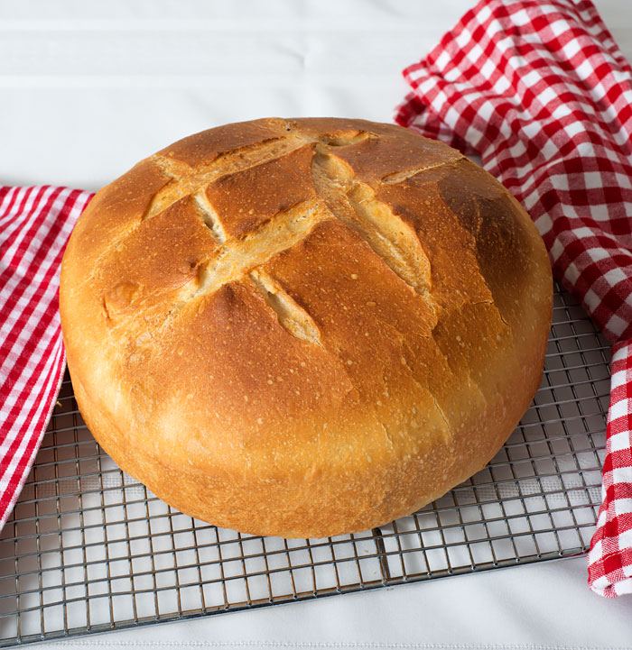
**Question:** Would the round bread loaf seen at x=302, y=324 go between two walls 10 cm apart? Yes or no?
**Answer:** no

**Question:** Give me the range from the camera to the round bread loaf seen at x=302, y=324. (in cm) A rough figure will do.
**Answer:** 56

